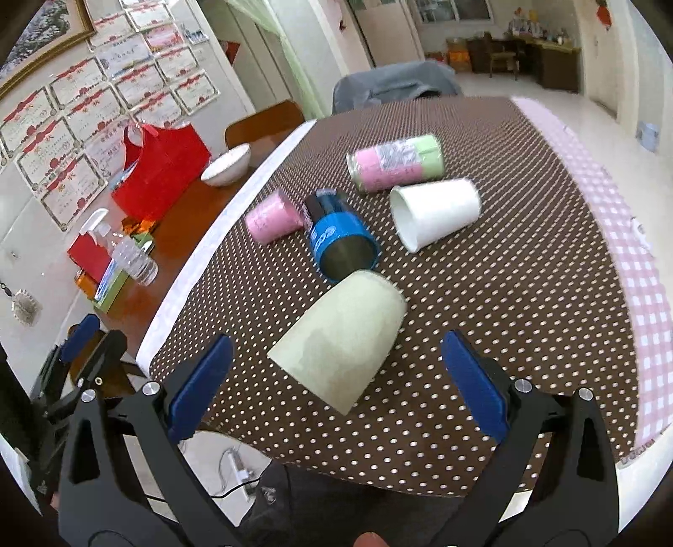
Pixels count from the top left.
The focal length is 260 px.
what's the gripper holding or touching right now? Nothing, the jaws are open and empty.
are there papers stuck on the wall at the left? Yes, several rows of them.
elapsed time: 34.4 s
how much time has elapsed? 34.4 s
Can you tell me whether the small pink cup at (274, 219) or the dotted brown tablecloth at (505, 316) is closer to the camera? the dotted brown tablecloth
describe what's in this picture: Open gripper jaws with blue pads face a table with a dotted brown cloth, where several cups and containers lie on their sides, with papers on the wall at left and a room behind.
